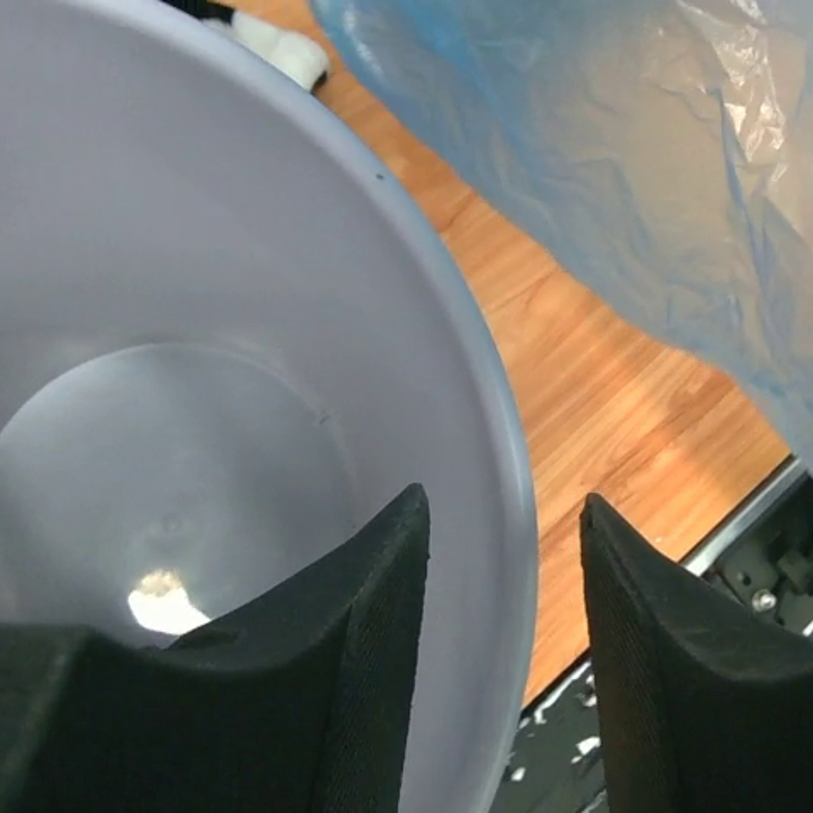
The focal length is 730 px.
The straight-line distance between the gripper tips and the round light-grey plastic trash bin at x=134, y=354 is 0.317 metres.
